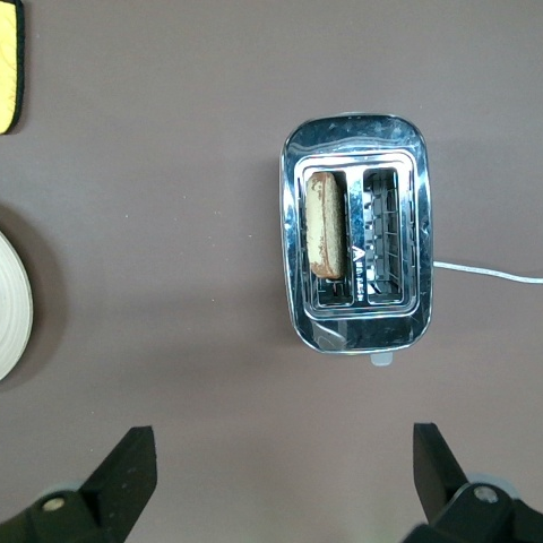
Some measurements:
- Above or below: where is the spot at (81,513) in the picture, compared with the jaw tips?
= below
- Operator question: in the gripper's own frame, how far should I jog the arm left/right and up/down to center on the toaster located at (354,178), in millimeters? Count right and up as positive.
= 55, 123
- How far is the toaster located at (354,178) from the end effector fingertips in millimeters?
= 328
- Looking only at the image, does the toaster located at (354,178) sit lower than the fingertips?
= no
